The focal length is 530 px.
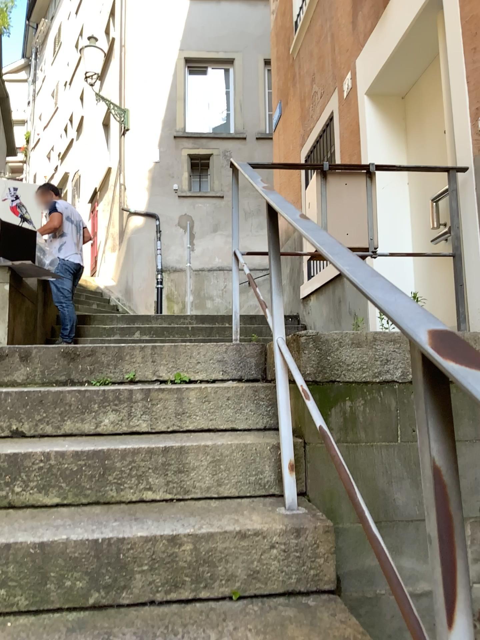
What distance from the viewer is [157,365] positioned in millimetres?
2264

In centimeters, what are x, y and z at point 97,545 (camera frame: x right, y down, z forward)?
(-35, 55, 128)

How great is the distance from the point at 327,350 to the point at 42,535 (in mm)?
977

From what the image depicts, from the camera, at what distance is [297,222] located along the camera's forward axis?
51.7 inches

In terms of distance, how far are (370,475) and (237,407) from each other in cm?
54

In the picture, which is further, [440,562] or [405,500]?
[405,500]

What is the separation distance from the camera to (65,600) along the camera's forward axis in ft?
4.13

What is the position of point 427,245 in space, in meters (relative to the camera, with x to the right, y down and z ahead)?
(1.29, -0.50, 3.68)

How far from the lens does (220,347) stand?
240cm

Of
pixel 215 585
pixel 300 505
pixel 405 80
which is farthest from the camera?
pixel 405 80

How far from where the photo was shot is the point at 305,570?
1344 mm

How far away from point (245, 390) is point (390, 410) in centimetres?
58

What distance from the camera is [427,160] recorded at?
12.1 feet

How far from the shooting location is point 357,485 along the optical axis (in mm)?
1727

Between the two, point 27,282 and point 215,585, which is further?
point 27,282

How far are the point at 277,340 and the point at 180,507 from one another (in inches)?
21.7

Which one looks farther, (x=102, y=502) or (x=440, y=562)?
(x=102, y=502)

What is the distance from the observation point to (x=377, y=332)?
1776 mm

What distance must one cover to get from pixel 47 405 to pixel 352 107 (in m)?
3.44

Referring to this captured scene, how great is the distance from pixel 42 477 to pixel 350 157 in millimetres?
3537

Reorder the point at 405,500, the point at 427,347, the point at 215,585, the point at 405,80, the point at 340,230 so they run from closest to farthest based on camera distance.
the point at 427,347 → the point at 215,585 → the point at 405,500 → the point at 340,230 → the point at 405,80

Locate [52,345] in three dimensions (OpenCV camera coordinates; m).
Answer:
(-0.82, 0.12, 2.32)

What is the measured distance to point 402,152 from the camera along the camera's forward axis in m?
4.12
